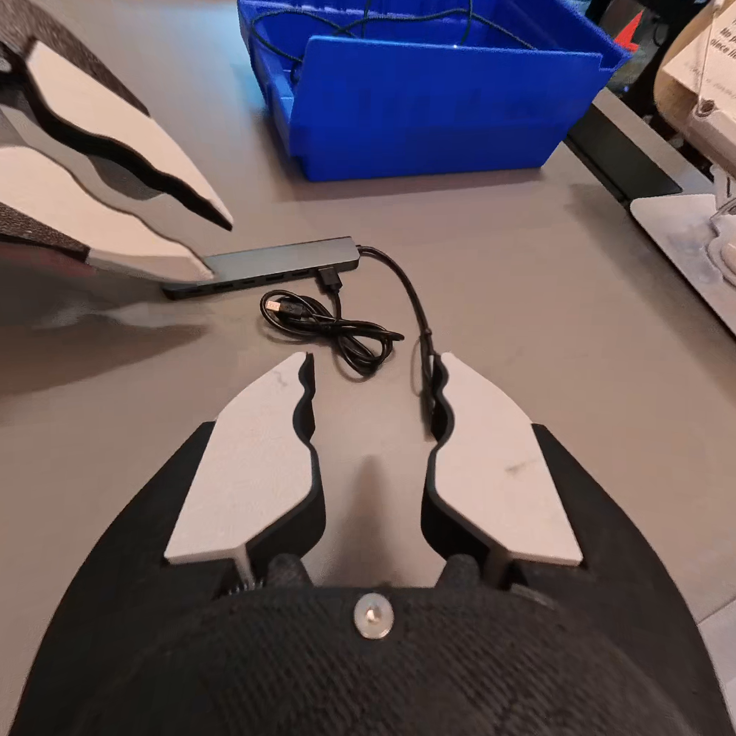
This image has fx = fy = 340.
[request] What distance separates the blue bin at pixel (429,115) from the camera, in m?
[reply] 0.283 m
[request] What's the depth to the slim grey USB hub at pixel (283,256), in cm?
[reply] 25.7 cm
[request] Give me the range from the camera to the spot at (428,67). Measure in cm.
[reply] 24.8 cm
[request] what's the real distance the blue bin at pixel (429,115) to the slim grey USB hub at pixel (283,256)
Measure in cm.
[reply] 16.9 cm
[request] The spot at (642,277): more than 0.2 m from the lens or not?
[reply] yep
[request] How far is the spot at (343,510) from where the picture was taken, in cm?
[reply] 18.5 cm
